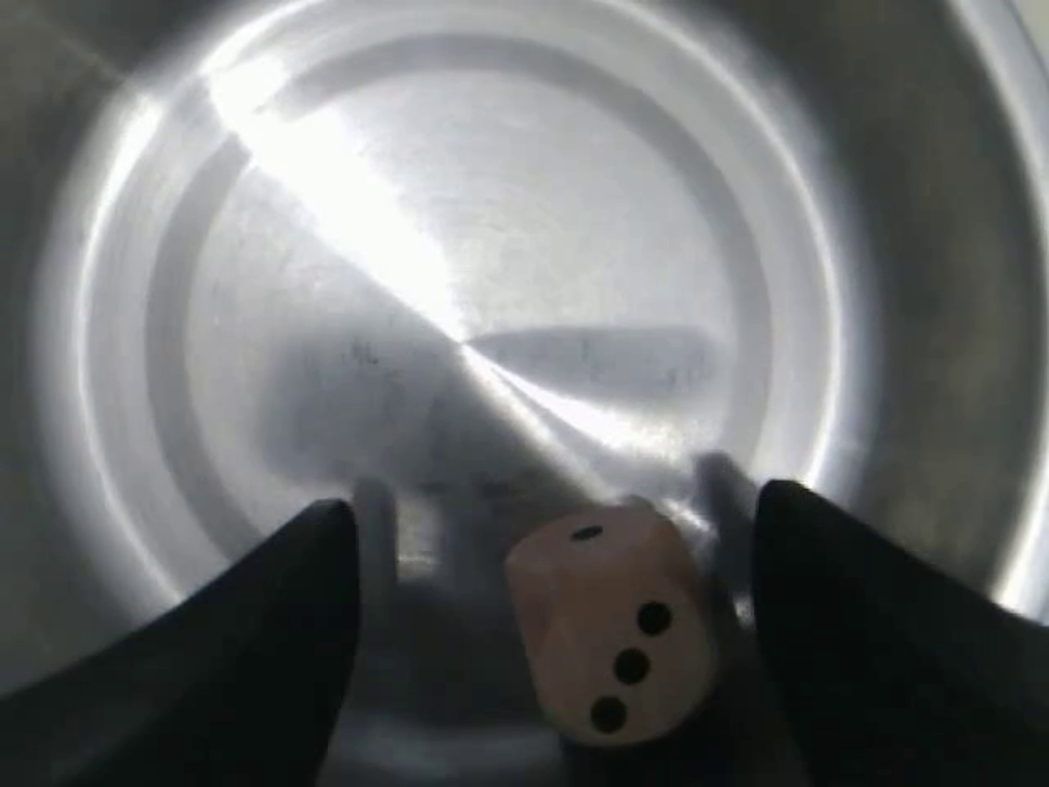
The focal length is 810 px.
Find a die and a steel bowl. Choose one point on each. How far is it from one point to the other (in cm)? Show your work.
Die: at (610, 594), depth ≈ 12.1 cm
Steel bowl: at (467, 269), depth ≈ 14.8 cm
Difference in the image plane ≈ 5.7 cm
Depth difference = 14.8 - 12.1 = 2.7 cm
Distance = √(difference in the image plane² + depth difference²) = √(5.7² + 2.7²) = 6.3 cm
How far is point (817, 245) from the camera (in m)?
0.146
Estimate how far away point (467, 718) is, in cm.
14.8
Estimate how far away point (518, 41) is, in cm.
14.6
